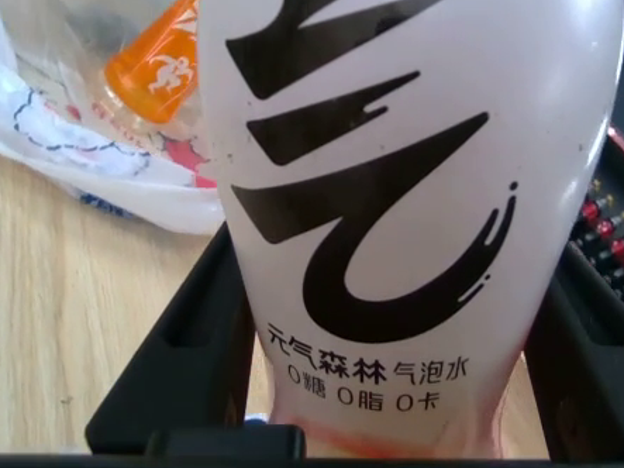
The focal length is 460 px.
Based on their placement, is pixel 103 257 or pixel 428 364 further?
pixel 103 257

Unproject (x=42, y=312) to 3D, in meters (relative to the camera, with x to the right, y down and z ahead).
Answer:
(-0.136, 0.040, 0.245)

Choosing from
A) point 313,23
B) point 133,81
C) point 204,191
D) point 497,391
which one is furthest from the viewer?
point 133,81

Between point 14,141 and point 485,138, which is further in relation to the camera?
point 14,141

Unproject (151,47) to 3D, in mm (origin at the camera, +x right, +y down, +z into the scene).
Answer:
(-129, -151, 379)

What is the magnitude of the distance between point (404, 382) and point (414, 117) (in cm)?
4.6

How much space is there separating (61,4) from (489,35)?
0.46 m

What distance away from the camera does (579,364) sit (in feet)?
0.24

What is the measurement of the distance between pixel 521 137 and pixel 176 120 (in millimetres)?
415

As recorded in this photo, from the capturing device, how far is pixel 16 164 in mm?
287

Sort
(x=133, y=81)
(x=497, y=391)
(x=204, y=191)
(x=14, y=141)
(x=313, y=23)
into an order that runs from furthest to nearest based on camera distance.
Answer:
1. (x=133, y=81)
2. (x=204, y=191)
3. (x=14, y=141)
4. (x=497, y=391)
5. (x=313, y=23)

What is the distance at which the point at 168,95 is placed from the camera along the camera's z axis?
1.307 ft

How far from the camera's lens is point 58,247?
276 millimetres

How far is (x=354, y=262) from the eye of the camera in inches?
2.74

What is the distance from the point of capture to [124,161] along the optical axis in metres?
0.29

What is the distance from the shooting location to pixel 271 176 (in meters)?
0.07

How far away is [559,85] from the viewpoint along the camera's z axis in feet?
0.19

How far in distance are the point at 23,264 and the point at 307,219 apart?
238 millimetres

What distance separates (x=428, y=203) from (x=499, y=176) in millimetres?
11

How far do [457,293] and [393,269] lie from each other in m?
0.01

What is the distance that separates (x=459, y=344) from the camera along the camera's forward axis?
0.08m

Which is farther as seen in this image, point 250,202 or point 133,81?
point 133,81

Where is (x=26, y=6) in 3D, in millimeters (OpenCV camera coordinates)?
(-226, -182, 379)
